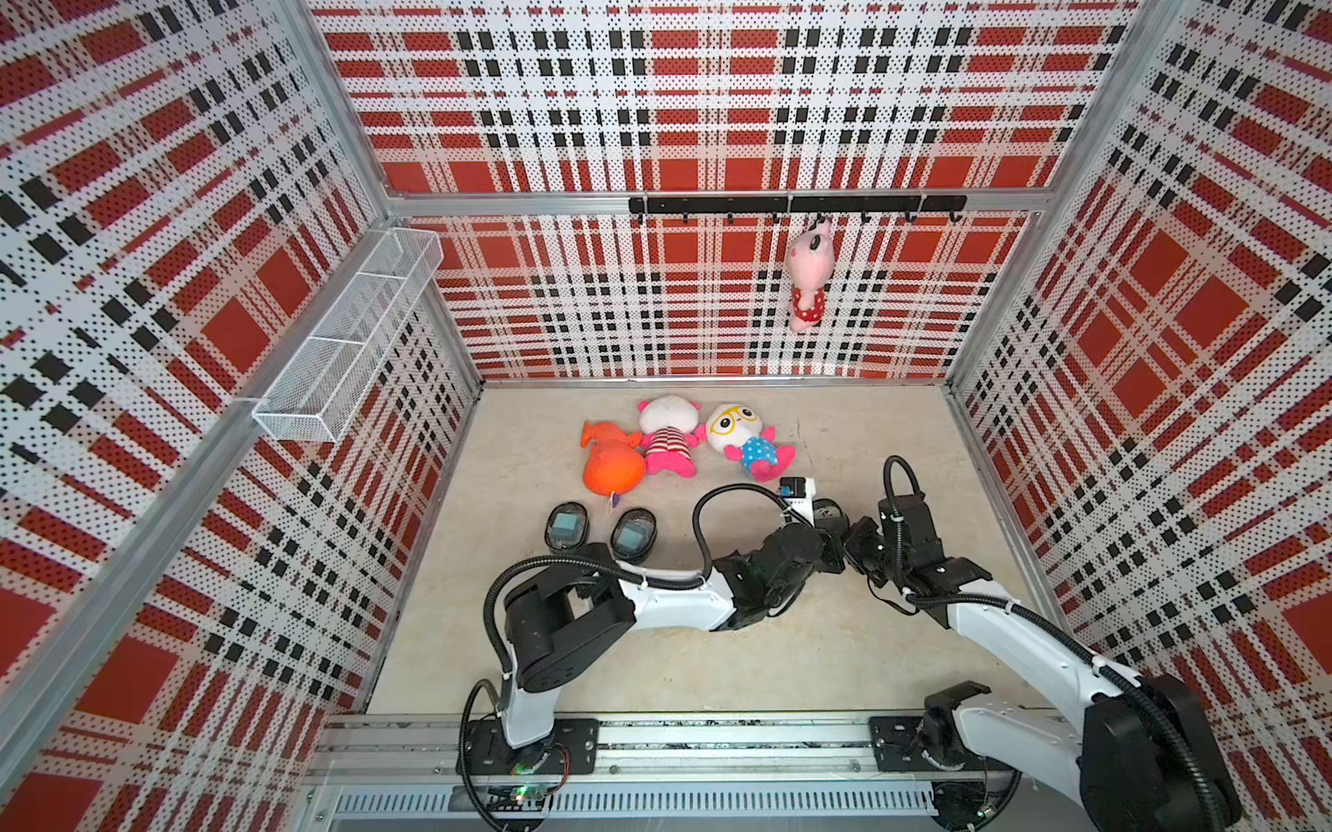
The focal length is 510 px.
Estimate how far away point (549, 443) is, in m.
1.117
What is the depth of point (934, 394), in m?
1.233
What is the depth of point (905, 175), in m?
0.899
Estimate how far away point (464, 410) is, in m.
1.250
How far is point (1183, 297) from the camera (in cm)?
69.4
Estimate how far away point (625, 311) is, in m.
1.137
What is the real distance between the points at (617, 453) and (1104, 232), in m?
0.918
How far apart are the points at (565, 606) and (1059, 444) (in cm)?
91.6
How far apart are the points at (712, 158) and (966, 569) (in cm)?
74.9
